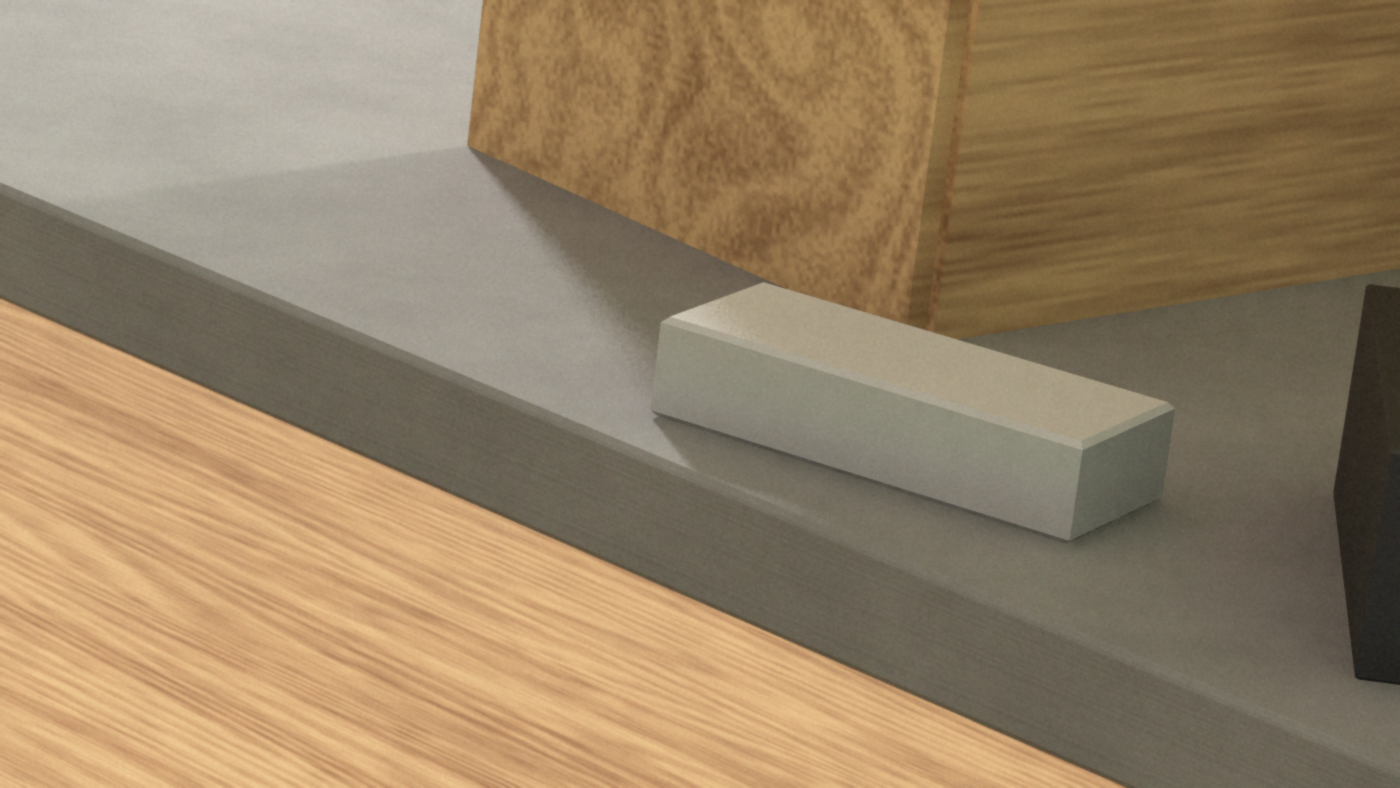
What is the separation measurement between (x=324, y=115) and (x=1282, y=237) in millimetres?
258

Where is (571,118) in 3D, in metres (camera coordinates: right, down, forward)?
(-0.033, -0.071, 1.555)

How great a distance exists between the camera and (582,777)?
333.4 centimetres

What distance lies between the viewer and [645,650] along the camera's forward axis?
3.534 meters

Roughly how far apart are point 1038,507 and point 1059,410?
0.082 feet

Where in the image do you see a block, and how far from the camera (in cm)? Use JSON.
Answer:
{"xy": [913, 411], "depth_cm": 135.5}

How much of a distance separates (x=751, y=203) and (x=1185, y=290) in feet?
0.375

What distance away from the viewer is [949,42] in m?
1.447

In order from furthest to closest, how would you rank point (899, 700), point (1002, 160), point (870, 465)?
point (899, 700), point (1002, 160), point (870, 465)

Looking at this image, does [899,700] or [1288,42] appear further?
[899,700]

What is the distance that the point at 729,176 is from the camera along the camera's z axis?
1.511 metres

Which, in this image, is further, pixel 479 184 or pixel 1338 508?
pixel 479 184

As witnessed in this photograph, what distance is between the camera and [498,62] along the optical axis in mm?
1575

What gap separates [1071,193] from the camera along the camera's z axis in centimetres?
148.8

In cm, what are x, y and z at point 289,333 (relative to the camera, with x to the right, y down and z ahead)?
(-9.8, -1.4, 144.2)

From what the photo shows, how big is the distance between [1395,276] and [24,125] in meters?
0.359

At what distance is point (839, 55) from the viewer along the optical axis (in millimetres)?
1475

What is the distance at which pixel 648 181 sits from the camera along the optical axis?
1.535 m
